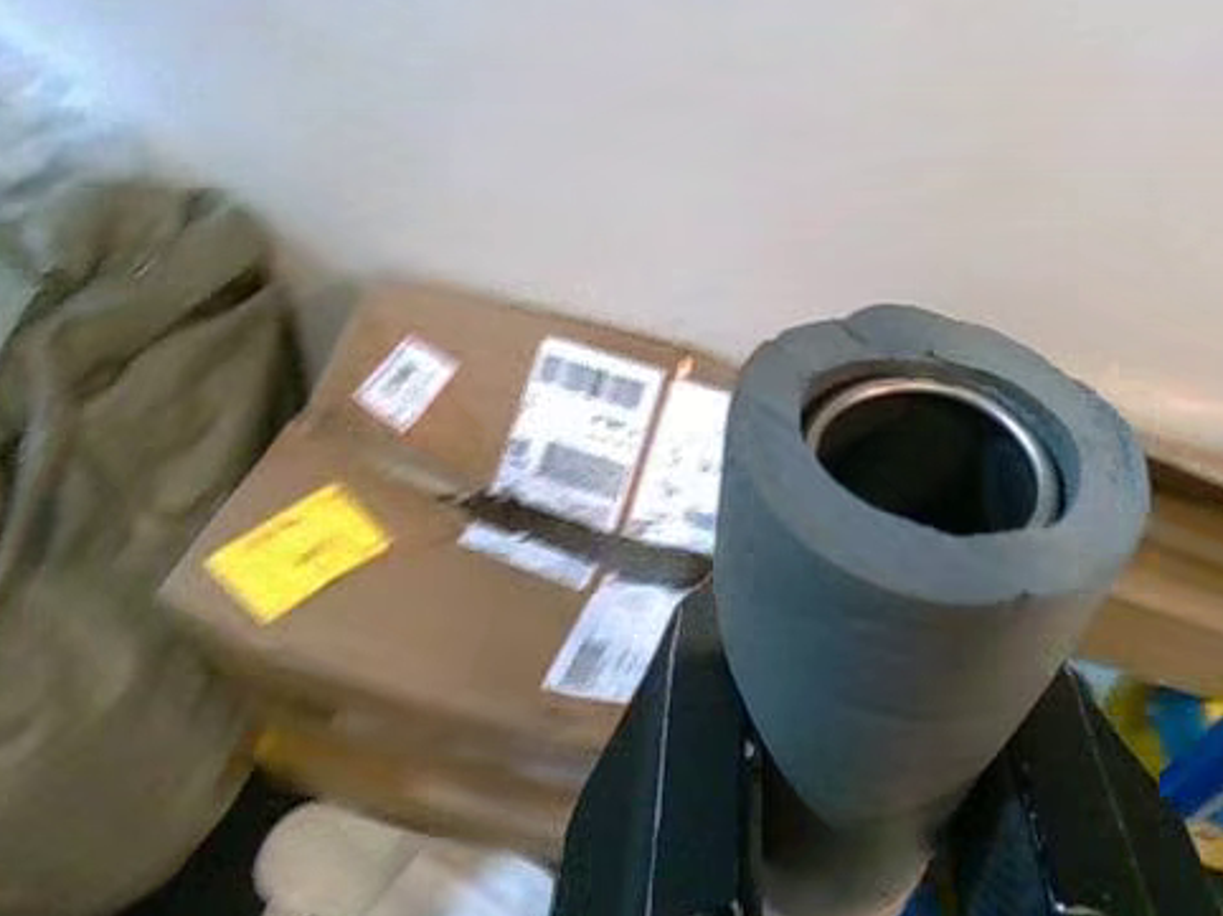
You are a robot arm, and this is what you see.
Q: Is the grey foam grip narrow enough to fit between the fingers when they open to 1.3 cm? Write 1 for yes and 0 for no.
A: 0
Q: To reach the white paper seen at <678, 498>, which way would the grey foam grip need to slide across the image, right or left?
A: left
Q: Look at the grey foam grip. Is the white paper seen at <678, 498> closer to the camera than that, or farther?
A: farther
